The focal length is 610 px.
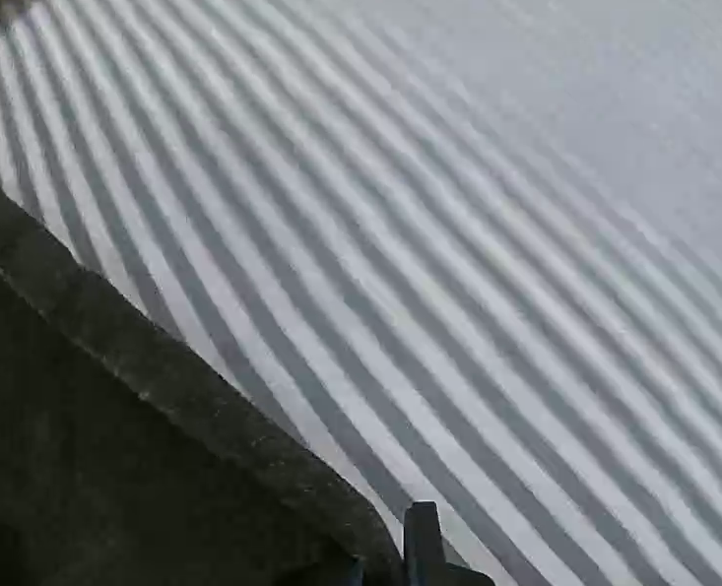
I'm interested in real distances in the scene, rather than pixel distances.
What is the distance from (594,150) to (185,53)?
234 millimetres

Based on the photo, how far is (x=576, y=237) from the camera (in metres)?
0.260

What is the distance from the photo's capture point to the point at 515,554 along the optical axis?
7.65 inches

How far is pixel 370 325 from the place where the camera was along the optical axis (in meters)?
0.239

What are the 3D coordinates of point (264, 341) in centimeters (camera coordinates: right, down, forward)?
(-3.8, 1.9, 23.5)

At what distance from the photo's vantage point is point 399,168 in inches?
10.96

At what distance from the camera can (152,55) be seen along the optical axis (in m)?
0.326

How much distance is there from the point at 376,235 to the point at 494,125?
0.306 feet

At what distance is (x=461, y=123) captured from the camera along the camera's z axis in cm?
29.4

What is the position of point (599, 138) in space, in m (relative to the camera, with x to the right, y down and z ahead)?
(0.124, -0.084, 0.293)

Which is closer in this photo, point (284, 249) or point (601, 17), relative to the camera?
point (284, 249)

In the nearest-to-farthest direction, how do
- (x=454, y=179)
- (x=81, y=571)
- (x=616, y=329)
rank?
(x=81, y=571) < (x=616, y=329) < (x=454, y=179)

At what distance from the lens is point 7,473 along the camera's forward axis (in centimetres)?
18.6

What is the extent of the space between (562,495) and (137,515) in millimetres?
152

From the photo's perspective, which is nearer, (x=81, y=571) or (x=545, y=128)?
(x=81, y=571)

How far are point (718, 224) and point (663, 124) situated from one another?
0.230ft

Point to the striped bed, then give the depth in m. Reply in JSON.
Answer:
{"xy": [588, 287], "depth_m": 0.248}

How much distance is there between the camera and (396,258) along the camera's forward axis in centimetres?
25.4
